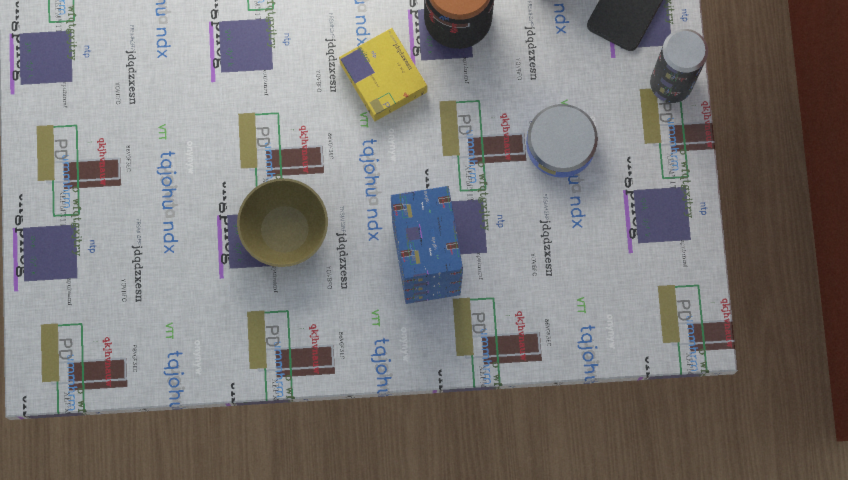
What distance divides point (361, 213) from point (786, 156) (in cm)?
111.3

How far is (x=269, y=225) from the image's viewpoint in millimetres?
2302

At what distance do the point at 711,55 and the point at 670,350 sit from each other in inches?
41.86

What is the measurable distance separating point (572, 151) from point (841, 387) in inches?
37.05

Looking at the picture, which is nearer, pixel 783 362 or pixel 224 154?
pixel 224 154

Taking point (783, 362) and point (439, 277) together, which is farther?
point (783, 362)

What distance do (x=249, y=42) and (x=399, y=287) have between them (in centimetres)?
36.0

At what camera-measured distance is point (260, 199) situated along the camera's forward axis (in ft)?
7.519

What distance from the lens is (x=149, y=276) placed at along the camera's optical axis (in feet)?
7.522

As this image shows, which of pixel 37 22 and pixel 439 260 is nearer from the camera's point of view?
pixel 439 260

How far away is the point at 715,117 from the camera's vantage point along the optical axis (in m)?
3.198

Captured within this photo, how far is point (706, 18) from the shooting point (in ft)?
10.615

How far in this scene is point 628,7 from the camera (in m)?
2.358

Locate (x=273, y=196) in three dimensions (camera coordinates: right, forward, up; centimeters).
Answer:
(-18.1, 229.8, 5.2)

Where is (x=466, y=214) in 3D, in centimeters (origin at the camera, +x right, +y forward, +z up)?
(5.1, 231.0, 3.1)

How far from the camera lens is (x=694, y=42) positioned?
221.6cm

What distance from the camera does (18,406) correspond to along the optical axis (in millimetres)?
2259
